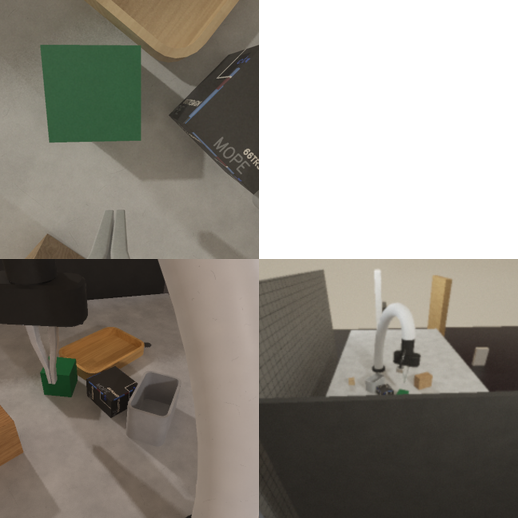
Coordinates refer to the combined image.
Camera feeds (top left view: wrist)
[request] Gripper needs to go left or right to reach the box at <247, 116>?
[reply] right
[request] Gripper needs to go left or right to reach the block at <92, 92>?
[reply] left
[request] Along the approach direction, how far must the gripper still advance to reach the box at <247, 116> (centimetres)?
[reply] 3.0 cm
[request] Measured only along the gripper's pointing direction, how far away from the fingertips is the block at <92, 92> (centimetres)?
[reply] 1.5 cm
